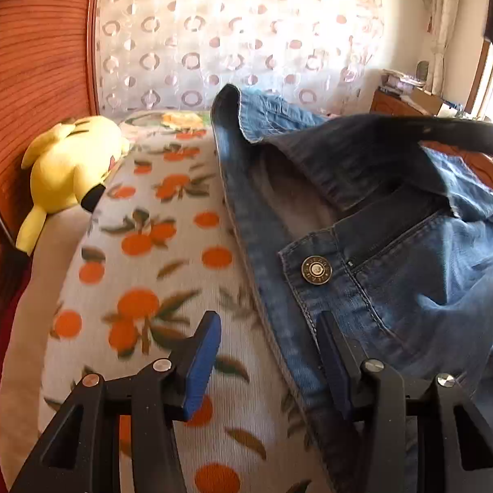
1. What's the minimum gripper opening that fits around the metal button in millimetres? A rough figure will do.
20 mm
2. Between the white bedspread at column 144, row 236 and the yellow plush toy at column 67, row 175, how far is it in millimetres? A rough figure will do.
419 mm
